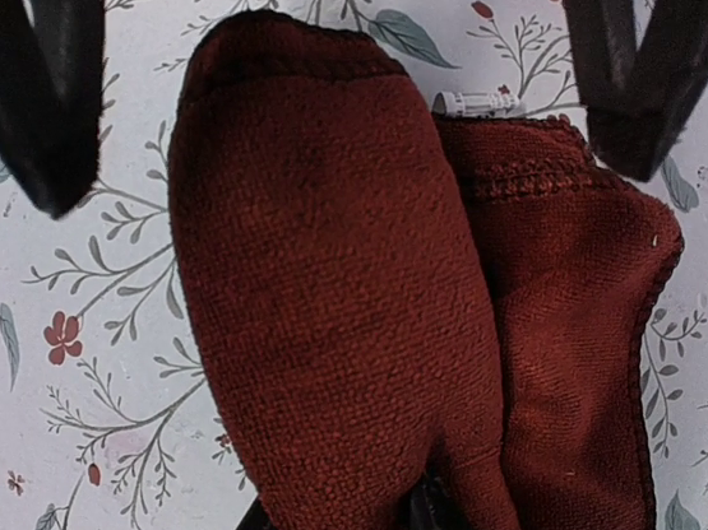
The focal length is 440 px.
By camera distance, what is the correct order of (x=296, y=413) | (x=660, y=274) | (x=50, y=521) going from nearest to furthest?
(x=296, y=413) < (x=660, y=274) < (x=50, y=521)

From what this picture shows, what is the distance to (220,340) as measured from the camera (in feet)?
0.222

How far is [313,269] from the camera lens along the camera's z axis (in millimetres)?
70

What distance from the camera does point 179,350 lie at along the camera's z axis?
0.121m

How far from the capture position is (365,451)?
6.9 cm

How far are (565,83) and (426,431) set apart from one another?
0.385 ft

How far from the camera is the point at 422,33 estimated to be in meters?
0.126

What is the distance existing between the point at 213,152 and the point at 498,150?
0.076m

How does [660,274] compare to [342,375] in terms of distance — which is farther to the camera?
[660,274]

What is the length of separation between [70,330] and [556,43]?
7.52 inches

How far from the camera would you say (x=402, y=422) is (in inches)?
2.87

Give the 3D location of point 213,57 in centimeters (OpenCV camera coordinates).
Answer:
(-2.5, -3.8, 7.0)

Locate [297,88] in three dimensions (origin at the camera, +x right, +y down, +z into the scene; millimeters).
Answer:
(-10, -32, 74)

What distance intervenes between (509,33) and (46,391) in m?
0.201

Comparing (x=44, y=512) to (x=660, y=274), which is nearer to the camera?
(x=660, y=274)

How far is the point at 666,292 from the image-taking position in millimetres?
118

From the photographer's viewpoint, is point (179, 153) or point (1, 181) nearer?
point (179, 153)

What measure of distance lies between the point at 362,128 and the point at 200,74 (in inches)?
1.26

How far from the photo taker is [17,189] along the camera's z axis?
0.416 feet

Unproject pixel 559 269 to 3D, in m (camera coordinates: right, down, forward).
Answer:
(0.050, 0.001, 0.098)

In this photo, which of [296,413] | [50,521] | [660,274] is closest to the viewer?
[296,413]

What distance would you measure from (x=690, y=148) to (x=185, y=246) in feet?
0.538

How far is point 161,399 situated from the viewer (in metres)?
0.120
